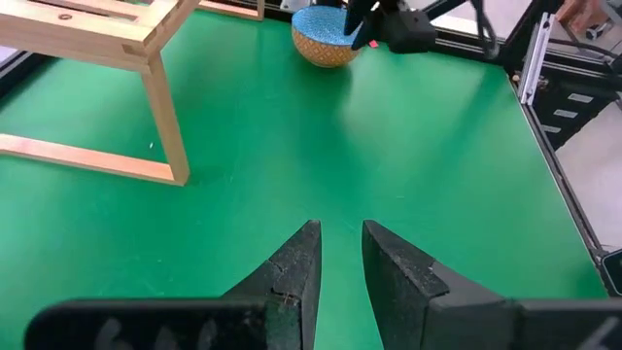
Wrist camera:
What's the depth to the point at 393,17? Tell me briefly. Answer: Around 13.2 inches.
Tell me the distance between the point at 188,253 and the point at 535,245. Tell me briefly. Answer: Just about 14.7 inches.
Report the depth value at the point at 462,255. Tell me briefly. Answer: About 13.1 inches from the camera.
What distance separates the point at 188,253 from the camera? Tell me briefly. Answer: About 11.5 inches from the camera.
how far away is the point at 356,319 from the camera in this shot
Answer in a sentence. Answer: The depth is 11.0 inches.
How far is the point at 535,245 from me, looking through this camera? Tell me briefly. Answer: Depth: 14.0 inches.
